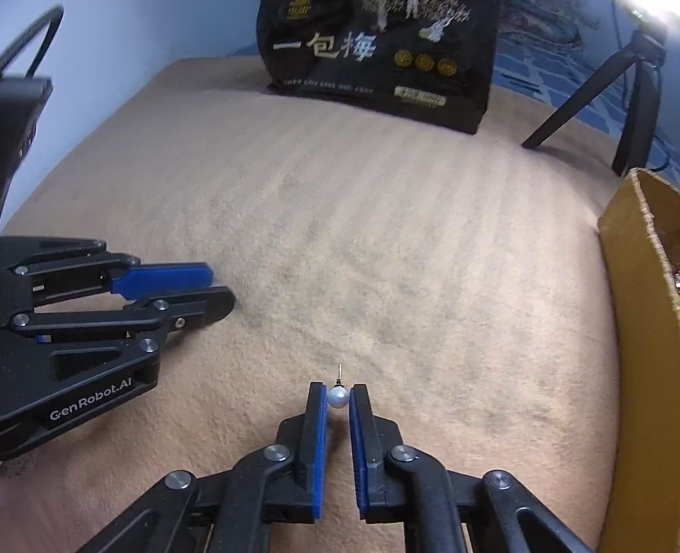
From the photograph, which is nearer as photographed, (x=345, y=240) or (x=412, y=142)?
(x=345, y=240)

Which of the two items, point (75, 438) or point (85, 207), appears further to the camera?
point (85, 207)

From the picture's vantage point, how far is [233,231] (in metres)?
0.194

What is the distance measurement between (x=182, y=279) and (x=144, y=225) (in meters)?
0.093

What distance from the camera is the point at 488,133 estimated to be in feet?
0.842

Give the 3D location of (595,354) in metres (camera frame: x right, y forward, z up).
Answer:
(0.146, 0.132, -0.040)

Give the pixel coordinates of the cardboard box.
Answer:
(648, 311)

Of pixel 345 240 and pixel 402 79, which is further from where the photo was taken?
pixel 402 79

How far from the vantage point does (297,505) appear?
0.199ft

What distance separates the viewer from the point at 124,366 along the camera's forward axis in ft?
0.267

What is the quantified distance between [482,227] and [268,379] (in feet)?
0.509

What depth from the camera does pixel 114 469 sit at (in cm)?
11.1

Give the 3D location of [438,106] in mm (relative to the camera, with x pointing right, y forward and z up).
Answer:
(89, 249, 157)

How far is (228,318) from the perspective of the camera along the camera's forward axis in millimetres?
159

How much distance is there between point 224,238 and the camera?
0.191 metres

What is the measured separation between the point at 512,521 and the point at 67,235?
0.354 meters

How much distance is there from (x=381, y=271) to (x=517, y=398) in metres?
0.097

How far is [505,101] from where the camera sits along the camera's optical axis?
300 mm
